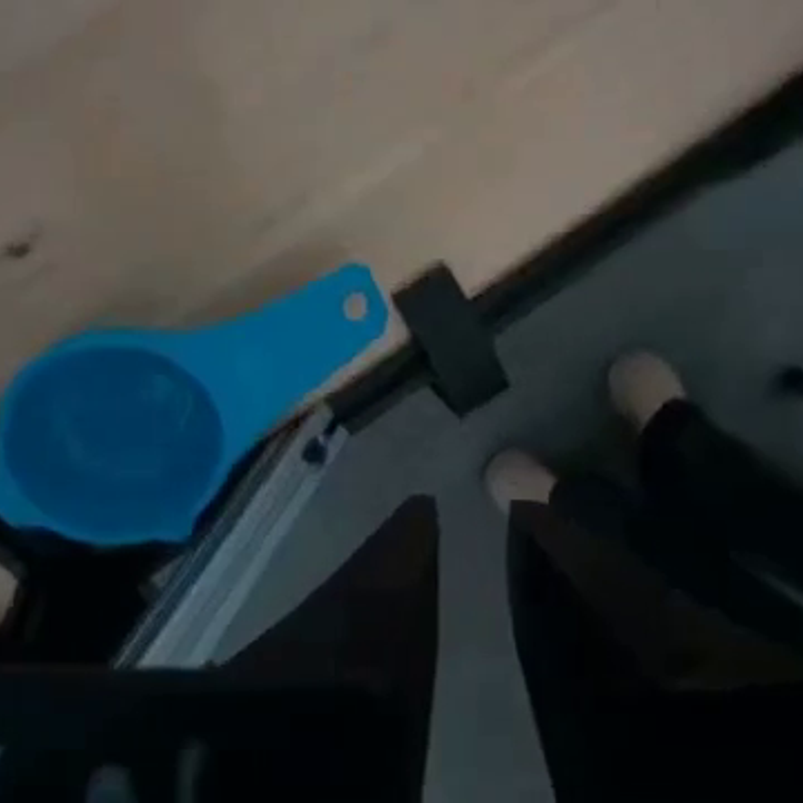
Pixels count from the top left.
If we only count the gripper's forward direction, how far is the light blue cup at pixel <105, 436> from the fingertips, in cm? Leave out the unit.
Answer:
14.9
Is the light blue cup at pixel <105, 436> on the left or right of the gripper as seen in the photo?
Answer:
left
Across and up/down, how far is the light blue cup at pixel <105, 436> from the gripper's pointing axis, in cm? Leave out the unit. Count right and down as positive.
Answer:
[-12.3, 4.5]
